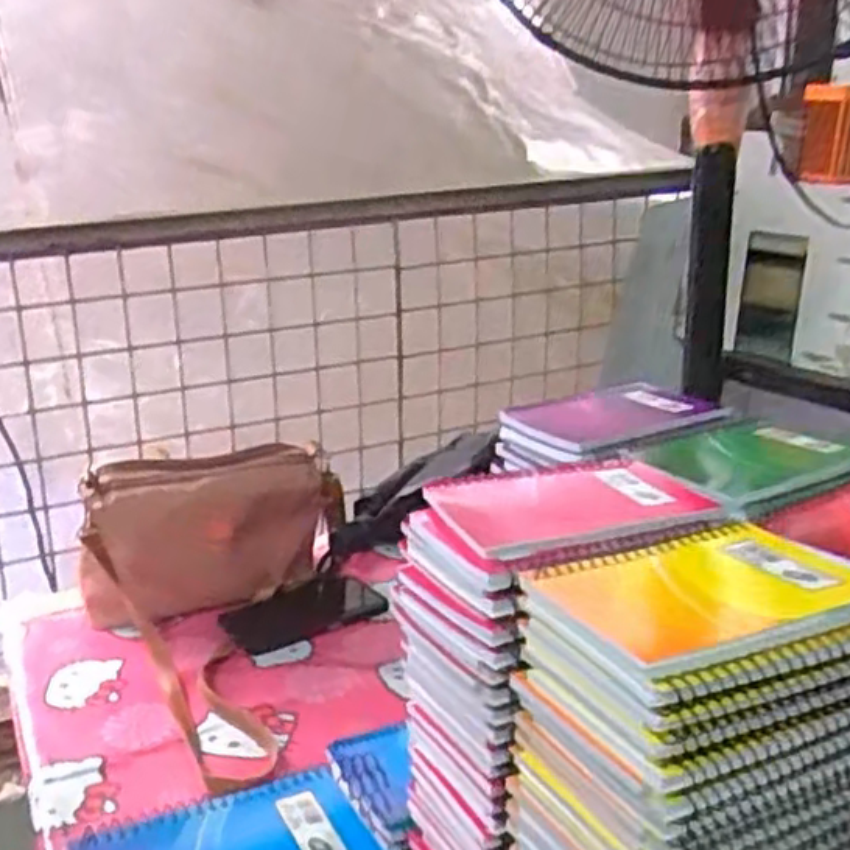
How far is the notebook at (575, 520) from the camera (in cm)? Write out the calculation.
Edges: (451, 528), (712, 497)
Real size ~ 13.8 cm
Apparent size = sqrt((712 - 451)**2 + (528 - 497)**2) = 263 px
Focal length ~ 940 px
Distance = focal length * real size / apparent size = 940 * 13.8 / 263 = 49.3 cm
